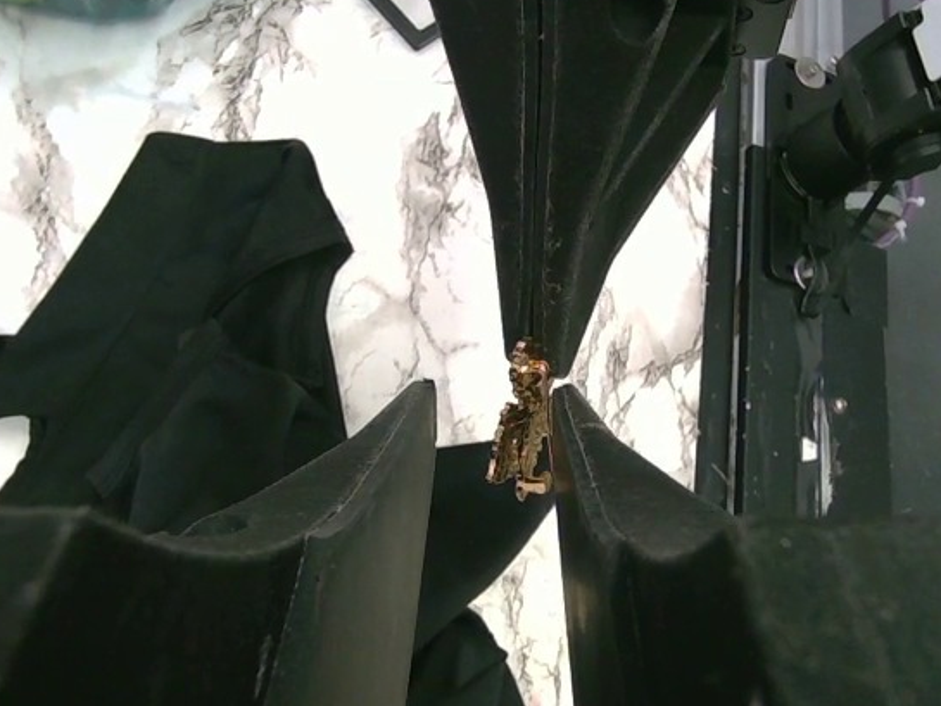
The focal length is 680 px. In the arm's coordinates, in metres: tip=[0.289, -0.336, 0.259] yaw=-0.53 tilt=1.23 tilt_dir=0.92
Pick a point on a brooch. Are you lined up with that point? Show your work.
Brooch: at (525, 427)
Where the gripper would land if lowered vertically: (369, 486)
Gap right in the picture ≈ 0.006 m
Gap up in the picture ≈ -0.007 m, ignoring height (the point only appears above the landing spot because of the viewpoint)
Picture right, in the arm's axes = (cos(yaw), sin(yaw)) = (cos(-0.53), sin(-0.53)) = (0.863, -0.506)
Picture up, in the arm's axes = (-sin(yaw), cos(yaw)) = (0.506, 0.863)
Move = gap right × picture right + gap up × picture up = 0.006 × (0.863, -0.506) + (-0.007) × (0.506, 0.863) = (0.002, -0.009) m
Goal = tip + move = (0.289, -0.336) + (0.002, -0.009) = (0.291, -0.345) m
Distance to move = √(0.002² + (-0.009)²) = 0.009 m
Lined up (within 0.02 m)? 0.009 < 0.02, so yes
